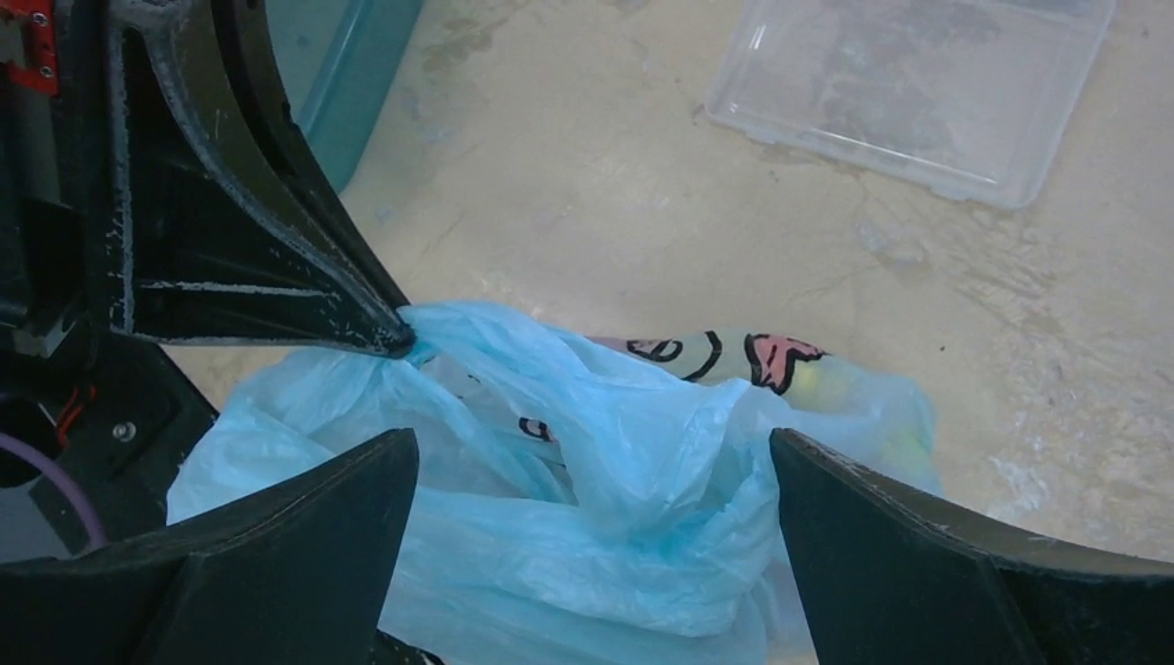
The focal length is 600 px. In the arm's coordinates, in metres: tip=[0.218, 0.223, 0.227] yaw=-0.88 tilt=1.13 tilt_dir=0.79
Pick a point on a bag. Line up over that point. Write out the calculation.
Bag: pixel (593, 553)
Where the gripper would land: (599, 453)
Error right in the image ≈ -0.004 m
Error up in the image ≈ -0.025 m
Image right, in the arm's axes = (cos(yaw), sin(yaw)) = (cos(-0.88), sin(-0.88)) = (0.637, -0.771)
Image up, in the arm's axes = (-sin(yaw), cos(yaw)) = (0.771, 0.637)
Move = error right × image right + error up × image up = -0.004 × (0.637, -0.771) + (-0.025) × (0.771, 0.637) = (-0.022, -0.013) m
New position = tip + move = (0.218, 0.223) + (-0.022, -0.013) = (0.196, 0.210) m
Distance to move = √((-0.022)² + (-0.013)²) = 0.026 m
Lined up before the move (within 0.02 m)? 0.026 ≥ 0.02, so no
